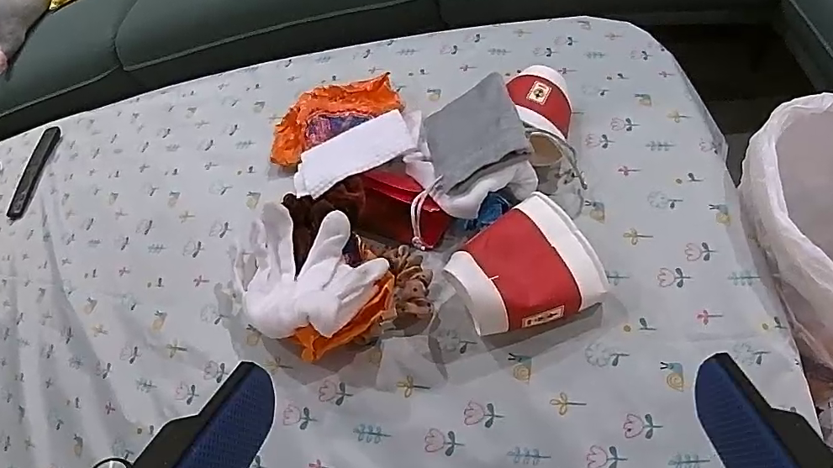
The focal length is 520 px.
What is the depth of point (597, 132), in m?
0.43
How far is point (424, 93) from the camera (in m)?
0.49
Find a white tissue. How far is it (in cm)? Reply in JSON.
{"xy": [357, 156], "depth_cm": 37.1}
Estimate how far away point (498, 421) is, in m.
0.30
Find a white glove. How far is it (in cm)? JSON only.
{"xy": [309, 281], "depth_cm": 32.7}
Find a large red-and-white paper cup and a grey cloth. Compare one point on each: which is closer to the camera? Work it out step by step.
Large red-and-white paper cup: at (528, 270), depth ~ 31.8 cm
Grey cloth: at (478, 127), depth ~ 38.0 cm
Compare the depths: 31.8 < 38.0
Closer to the camera: large red-and-white paper cup
